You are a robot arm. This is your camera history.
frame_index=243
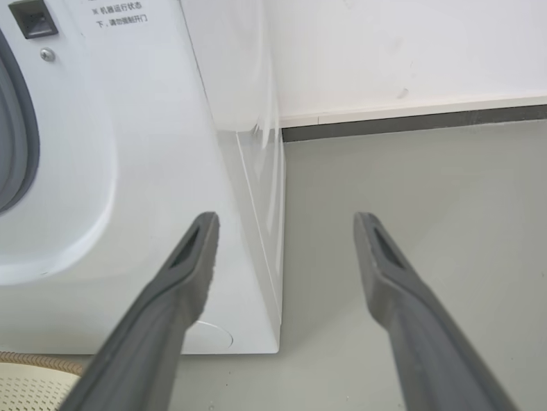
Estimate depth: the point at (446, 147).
Estimated at 82.6 cm.

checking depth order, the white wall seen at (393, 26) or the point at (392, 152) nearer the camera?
That would be the white wall seen at (393, 26).

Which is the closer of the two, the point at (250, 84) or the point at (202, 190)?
Going with the point at (202, 190).

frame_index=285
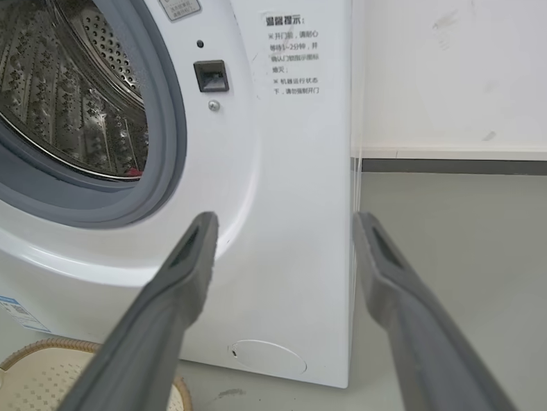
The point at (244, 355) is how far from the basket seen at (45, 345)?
About 28.0 cm apart.

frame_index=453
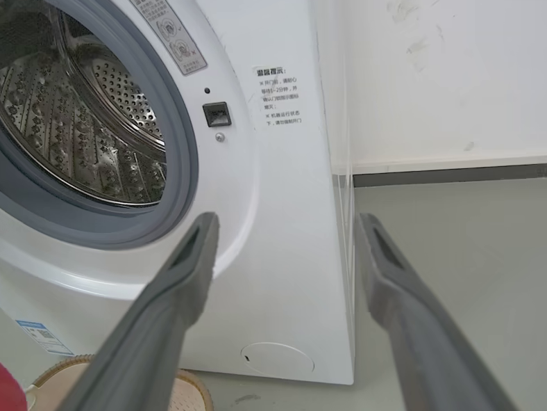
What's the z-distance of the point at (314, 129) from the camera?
28.7 cm.

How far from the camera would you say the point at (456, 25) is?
Around 71.8 cm.

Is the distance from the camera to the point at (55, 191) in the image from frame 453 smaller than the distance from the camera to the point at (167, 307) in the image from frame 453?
no

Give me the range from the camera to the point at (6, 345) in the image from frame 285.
Roughly 67.2 cm from the viewpoint.

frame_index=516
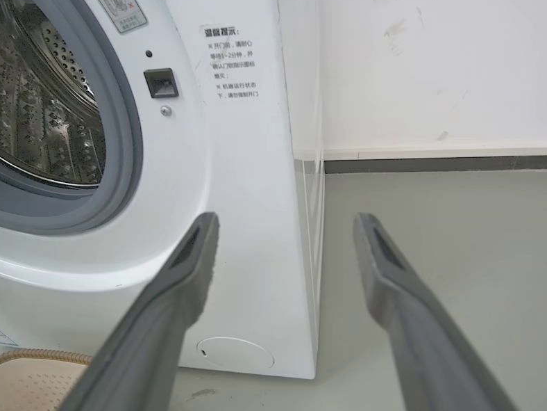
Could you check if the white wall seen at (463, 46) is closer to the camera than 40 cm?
no

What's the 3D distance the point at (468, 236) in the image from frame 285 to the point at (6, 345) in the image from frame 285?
About 96.8 cm apart.

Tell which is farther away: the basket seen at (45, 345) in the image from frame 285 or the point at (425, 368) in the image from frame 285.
My answer is the basket seen at (45, 345) in the image from frame 285.

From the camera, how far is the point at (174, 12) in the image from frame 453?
Approximately 26.9 cm.

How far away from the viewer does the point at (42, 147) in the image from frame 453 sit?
Maybe 54.2 cm.

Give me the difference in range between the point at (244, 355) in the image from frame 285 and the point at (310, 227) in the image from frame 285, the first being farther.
20.3 cm more distance.

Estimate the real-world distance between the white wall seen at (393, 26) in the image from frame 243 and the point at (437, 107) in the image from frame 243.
Approximately 23.2 cm.

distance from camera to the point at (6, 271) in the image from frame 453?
52.4 cm.

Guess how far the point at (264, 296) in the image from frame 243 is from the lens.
I'd estimate 40.7 cm.

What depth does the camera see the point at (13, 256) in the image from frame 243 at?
Maybe 38.6 cm.

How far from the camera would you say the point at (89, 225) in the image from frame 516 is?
Estimated at 39.2 cm.

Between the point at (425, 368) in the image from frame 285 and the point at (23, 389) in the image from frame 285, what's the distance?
That's roughly 61.7 cm.

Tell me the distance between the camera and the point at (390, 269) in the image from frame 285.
I'd say 8.7 cm.

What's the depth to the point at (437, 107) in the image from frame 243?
Depth: 83.5 cm.

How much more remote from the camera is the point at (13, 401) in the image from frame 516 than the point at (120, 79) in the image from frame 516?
The point at (13, 401) in the image from frame 516 is farther by 22.7 cm.

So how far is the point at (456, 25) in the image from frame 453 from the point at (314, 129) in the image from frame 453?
approx 64.8 cm

